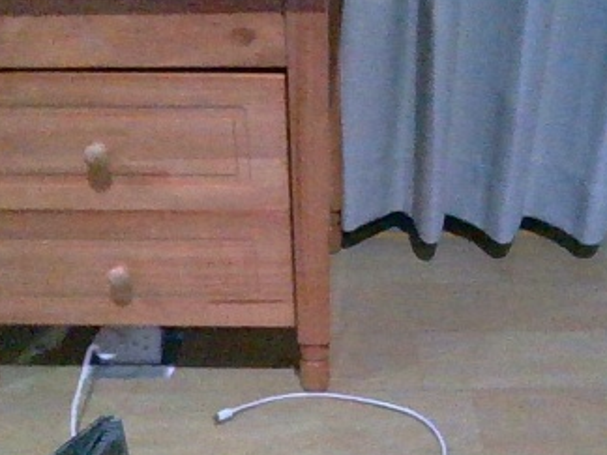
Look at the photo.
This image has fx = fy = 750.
the spot at pixel x=523, y=188 z distance from camera ... 43.7 inches
the spot at pixel x=353, y=296 z distance from camera ... 44.2 inches
the spot at pixel x=135, y=103 z distance from camera ... 30.6 inches
the spot at pixel x=377, y=274 z distance from camera ... 46.1 inches
the spot at pixel x=394, y=414 z distance from camera ... 35.0 inches
the spot at pixel x=368, y=81 z distance from camera ... 42.1 inches
